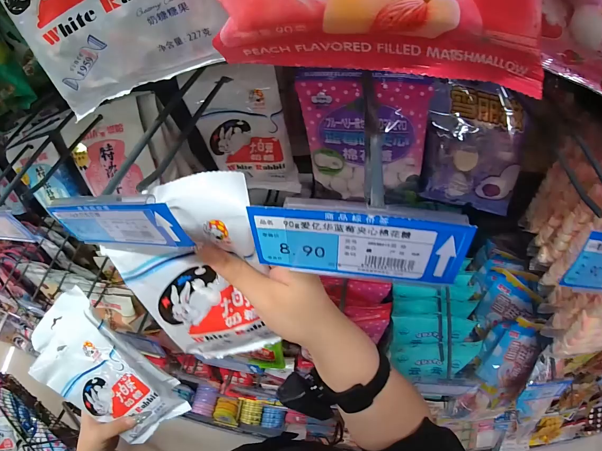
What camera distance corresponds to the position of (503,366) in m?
0.397

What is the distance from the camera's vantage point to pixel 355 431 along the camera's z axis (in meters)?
0.304

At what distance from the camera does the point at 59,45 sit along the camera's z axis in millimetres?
128

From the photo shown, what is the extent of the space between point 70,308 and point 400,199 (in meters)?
0.428

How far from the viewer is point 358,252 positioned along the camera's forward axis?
5.84 inches

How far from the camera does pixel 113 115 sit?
322 mm

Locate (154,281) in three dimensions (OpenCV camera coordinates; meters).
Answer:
(-0.107, 0.041, 0.219)

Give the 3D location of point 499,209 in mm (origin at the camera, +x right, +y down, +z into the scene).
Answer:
(299, -28, 417)

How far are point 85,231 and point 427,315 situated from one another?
1.441ft

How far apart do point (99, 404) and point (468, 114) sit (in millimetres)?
572

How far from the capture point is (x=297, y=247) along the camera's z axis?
0.153m

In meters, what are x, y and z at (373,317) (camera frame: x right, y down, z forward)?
(0.107, 0.127, 0.444)

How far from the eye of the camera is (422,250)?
0.139m

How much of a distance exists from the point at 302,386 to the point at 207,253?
0.167 m

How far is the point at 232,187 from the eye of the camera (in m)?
0.205

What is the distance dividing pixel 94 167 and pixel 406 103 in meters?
0.381

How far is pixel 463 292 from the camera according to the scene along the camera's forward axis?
461mm

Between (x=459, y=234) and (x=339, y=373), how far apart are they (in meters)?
0.182
